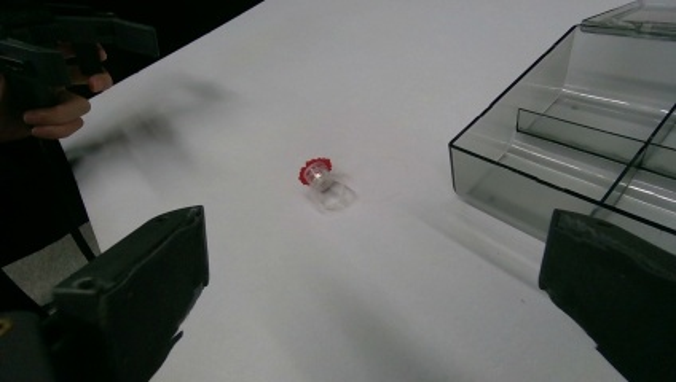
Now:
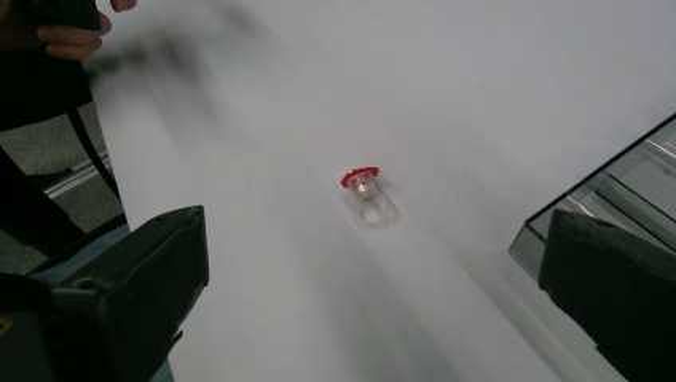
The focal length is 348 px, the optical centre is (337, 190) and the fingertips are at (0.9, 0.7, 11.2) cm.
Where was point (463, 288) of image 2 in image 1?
[424, 237]
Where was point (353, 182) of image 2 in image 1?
[308, 173]
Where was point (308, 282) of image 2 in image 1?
[280, 270]
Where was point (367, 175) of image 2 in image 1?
[320, 165]
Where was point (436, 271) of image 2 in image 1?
[397, 230]
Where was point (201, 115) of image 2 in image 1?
[176, 164]
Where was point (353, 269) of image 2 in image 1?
[320, 249]
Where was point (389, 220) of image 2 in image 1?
[349, 201]
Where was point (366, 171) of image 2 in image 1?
[318, 161]
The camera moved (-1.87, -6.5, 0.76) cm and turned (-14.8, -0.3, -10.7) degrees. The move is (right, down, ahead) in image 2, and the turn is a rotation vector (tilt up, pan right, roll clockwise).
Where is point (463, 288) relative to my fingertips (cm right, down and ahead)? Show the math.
Match in image 1: (424, 237)
Lens distortion: small
Without the rotation = (424, 237) rotated by (14.8, 0.3, 10.7) degrees = (423, 163)
Parallax in y = 163 - 288 = -125 px
Pixels from centre = 163 - 190 = -27 px
Depth = (focal length * move down - pixels from centre * move ahead) / parallax = (348 * (-6.5) - (-27) * 0.76) / (-125) = (-2262 - (-20.52)) / (-125) = -2241.48 / (-125) = 17.9 cm
Right of the camera = (x - centre x) * depth / focal length = (463 - 337) * 17.9 / 348 = 6.5 cm
Down from the camera = (y - centre y) * depth / focal length = (288 - 190) * 17.9 / 348 = 5.0 cm
Offset = (right, down, depth) - fingertips = (6.5, 5.0, 17.9) - (0.9, 0.7, 11.2) = (5.6, 4.3, 6.7) cm
Between the fingers? no
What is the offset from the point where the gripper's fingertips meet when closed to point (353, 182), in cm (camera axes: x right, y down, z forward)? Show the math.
Match in image 1: (308, 173)
Lens distortion: small
Without the rotation = (308, 173) rotated by (14.8, 0.3, 10.7) degrees = (321, 75)
Parallax in y = 75 - 182 = -107 px
Pixels from centre = 75 - 190 = -115 px
Depth = (focal length * move down - pixels from centre * move ahead) / parallax = (348 * (-6.5) - (-115) * 0.76) / (-107) = (-2262 - (-87.4)) / (-107) = -2174.6 / (-107) = 20.3 cm
Right of the camera = (x - centre x) * depth / focal length = (353 - 337) * 20.3 / 348 = 0.9 cm
Down from the camera = (y - centre y) * depth / focal length = (182 - 190) * 20.3 / 348 = -0.5 cm
Offset = (right, down, depth) - fingertips = (0.9, -0.5, 20.3) - (0.9, 0.7, 11.2) = (0.0, -1.2, 9.1) cm
Between the fingers? no
